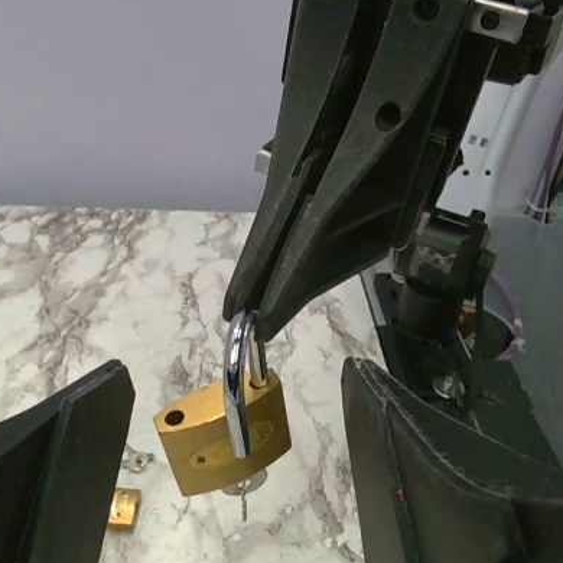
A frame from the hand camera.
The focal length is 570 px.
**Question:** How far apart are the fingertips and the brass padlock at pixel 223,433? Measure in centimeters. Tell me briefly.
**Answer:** Looks like 5 cm.

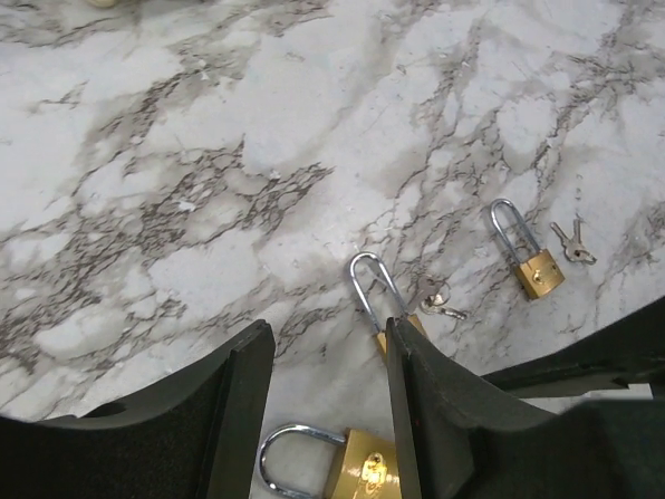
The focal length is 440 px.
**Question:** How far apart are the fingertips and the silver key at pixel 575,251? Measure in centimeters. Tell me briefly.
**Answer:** Looks like 25 cm.

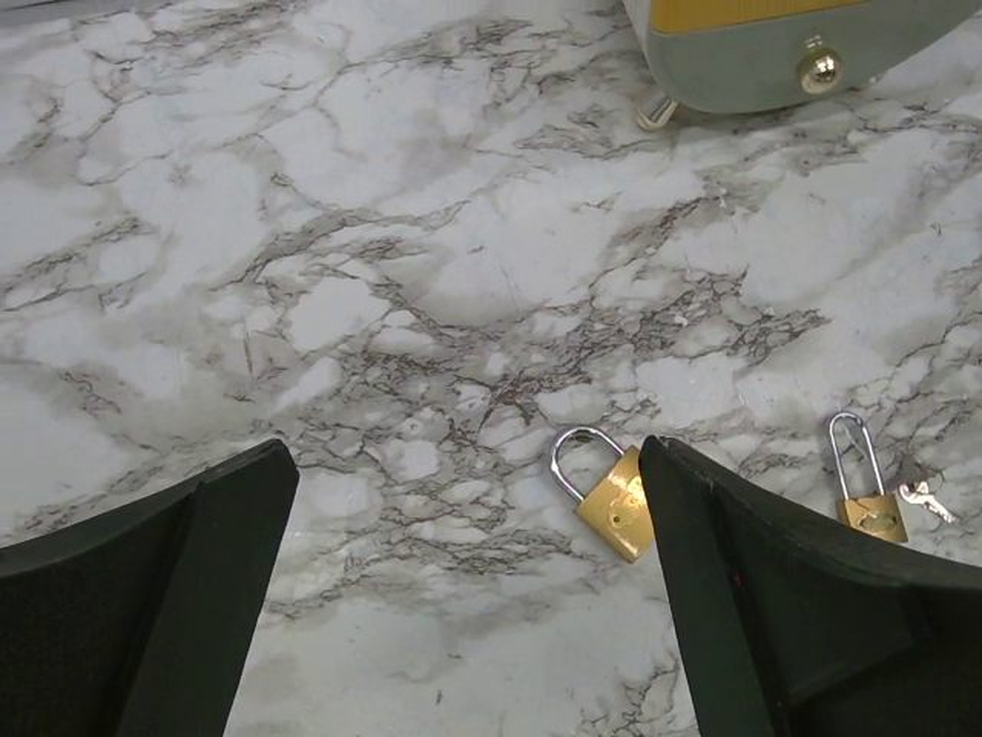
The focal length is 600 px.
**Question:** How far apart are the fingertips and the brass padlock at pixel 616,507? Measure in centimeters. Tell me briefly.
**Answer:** Looks like 18 cm.

